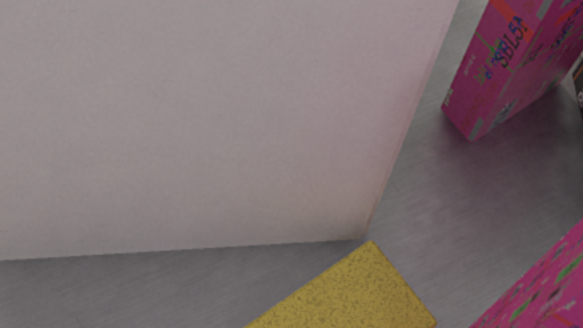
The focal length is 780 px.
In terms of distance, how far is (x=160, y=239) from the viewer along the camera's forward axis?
0.490 meters

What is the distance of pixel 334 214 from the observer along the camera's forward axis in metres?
0.475

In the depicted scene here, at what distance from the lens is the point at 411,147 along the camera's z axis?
0.552m

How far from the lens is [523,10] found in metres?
0.432

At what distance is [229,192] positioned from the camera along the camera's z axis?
17.11 inches

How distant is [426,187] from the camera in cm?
53.9

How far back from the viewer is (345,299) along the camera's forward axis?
1.533 feet

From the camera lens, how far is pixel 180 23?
0.294m
